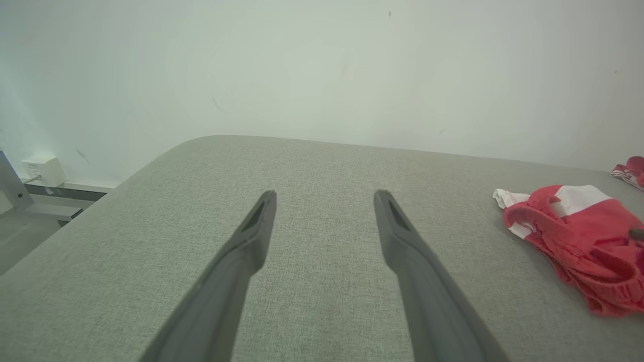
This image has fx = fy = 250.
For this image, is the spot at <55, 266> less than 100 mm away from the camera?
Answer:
no
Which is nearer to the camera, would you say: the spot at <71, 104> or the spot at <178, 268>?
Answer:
the spot at <178, 268>
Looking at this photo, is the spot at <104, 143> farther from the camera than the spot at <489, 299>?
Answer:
yes
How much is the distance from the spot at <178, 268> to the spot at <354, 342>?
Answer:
168 mm
